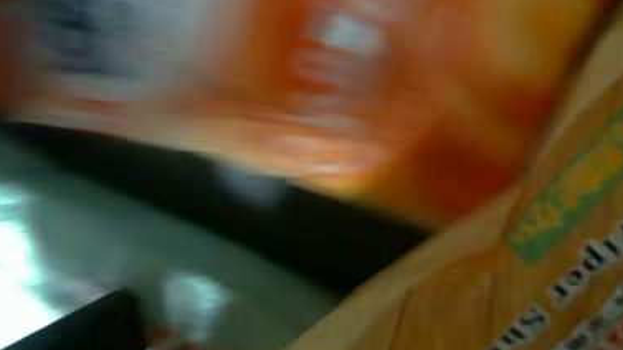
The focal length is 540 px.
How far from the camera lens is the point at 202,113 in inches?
4.04

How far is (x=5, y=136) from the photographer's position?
0.11m

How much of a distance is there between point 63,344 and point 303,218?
0.150ft

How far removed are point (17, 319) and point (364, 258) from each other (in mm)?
66

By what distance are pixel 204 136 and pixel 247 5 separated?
0.085 feet

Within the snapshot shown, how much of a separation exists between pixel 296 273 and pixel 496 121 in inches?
2.05

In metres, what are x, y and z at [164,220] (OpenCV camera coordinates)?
(-0.029, 0.009, 0.114)

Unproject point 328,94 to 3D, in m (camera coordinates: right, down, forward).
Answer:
(0.003, -0.015, 0.099)

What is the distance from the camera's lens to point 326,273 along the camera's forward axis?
0.382 ft

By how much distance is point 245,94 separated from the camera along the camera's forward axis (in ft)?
0.33

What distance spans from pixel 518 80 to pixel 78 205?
3.46 inches

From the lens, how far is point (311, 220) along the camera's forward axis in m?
0.11

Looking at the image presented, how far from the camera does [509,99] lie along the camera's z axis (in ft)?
0.32

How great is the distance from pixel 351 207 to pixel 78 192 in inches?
2.10

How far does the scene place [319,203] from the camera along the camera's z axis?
109mm

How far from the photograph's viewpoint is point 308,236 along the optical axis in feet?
0.37

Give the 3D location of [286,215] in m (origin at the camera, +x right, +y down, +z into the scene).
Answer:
(-0.005, 0.008, 0.112)

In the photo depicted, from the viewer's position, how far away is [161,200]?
113mm
